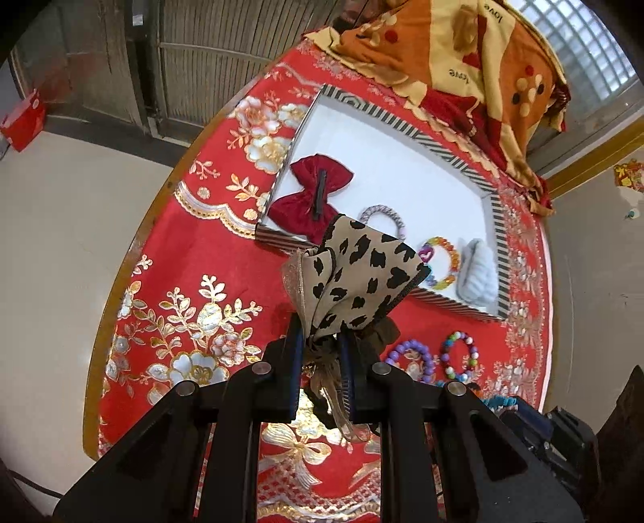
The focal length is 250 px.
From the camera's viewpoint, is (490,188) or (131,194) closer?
(490,188)

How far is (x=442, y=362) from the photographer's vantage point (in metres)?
0.248

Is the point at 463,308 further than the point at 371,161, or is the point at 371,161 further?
the point at 371,161

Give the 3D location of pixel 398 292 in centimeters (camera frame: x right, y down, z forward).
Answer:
(3.1, 1.1, 9.2)

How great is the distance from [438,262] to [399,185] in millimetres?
108

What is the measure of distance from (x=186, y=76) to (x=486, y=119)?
1.053m

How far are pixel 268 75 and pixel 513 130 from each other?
0.568 m

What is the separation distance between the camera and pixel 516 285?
1.140 feet

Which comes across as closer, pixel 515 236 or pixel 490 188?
pixel 490 188

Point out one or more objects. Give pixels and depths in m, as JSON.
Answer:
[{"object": "striped tray", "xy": [416, 178], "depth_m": 0.309}, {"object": "leopard-print bow scrunchie", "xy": [362, 278], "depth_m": 0.096}]

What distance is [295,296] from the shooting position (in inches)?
4.07

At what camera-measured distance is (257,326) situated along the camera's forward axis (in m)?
0.198

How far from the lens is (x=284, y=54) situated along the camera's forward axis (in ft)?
0.992

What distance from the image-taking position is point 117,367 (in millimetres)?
140

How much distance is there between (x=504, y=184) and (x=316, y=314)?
0.585m

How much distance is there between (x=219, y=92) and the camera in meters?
0.758

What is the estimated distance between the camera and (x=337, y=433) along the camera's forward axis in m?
0.192

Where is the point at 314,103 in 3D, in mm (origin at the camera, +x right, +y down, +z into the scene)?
(-6, -189, 251)
